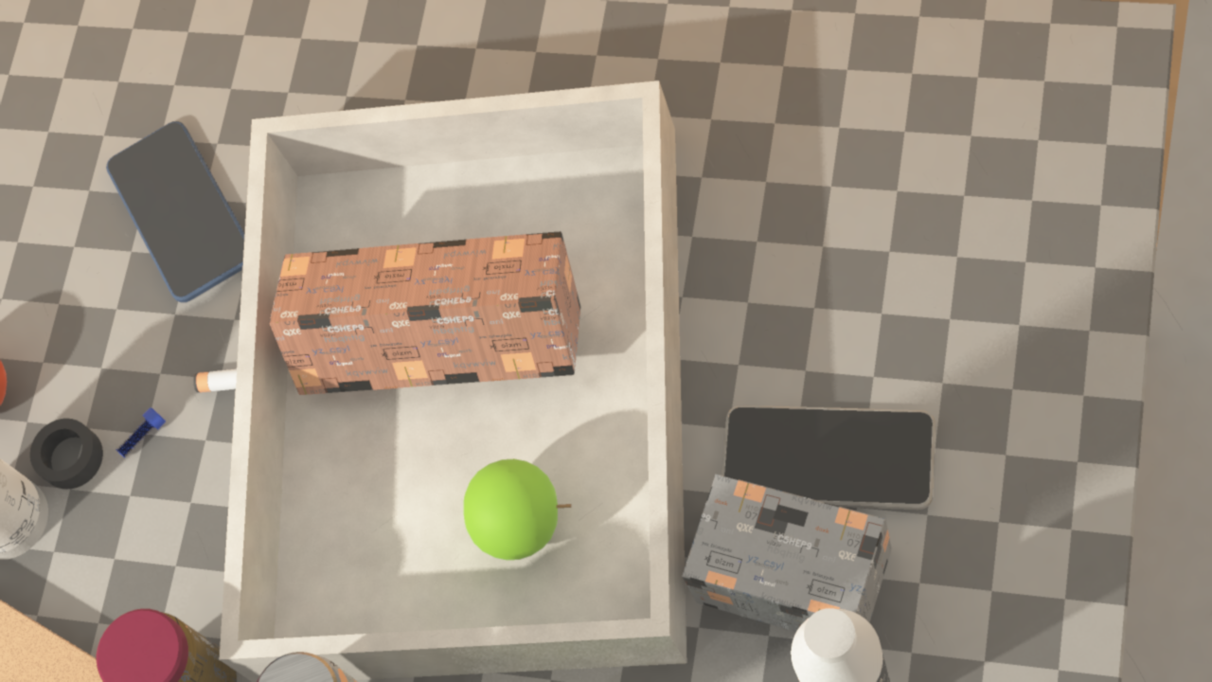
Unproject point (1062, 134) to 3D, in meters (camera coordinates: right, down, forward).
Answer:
(0.324, -0.147, 1.535)

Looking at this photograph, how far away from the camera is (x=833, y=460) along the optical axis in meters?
1.467

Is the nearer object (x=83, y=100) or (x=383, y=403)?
(x=383, y=403)

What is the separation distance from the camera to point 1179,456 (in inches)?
86.28

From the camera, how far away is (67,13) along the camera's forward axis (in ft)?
5.674

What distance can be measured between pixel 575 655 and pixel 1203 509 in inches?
38.21

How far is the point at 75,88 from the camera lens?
5.582 ft

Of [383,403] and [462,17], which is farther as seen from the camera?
[462,17]

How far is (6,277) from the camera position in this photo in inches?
64.92

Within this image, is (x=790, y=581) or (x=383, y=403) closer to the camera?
(x=790, y=581)

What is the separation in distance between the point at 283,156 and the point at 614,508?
36.9cm

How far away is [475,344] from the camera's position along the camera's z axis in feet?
4.878

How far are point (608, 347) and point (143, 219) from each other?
1.243ft

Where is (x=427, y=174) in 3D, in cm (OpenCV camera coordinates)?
(-13.3, -12.4, 161.2)

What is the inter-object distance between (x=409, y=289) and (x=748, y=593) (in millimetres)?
316

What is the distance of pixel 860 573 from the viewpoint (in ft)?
4.504

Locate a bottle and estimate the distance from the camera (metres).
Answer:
(838, 649), 1.267 metres

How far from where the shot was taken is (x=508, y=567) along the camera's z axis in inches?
58.52
